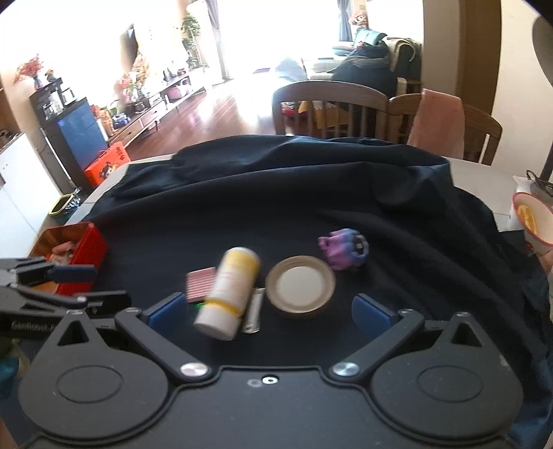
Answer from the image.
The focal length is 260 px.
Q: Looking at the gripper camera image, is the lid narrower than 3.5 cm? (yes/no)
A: No
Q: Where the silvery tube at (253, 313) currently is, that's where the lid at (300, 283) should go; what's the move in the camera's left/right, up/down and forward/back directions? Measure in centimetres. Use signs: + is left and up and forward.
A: +5, -3, +0
